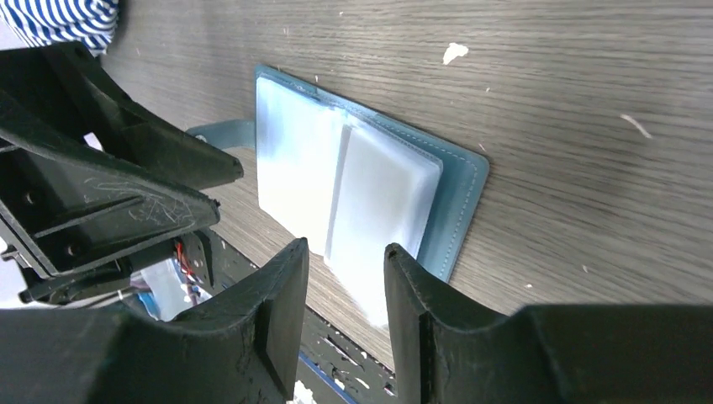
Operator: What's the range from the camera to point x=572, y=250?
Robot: The camera is 12.9 centimeters from point x=572, y=250.
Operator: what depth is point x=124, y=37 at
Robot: Around 38.9 centimeters.
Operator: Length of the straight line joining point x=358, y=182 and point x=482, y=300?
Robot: About 7.9 centimeters apart.
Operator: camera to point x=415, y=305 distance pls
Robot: Close to 8.3 centimeters.
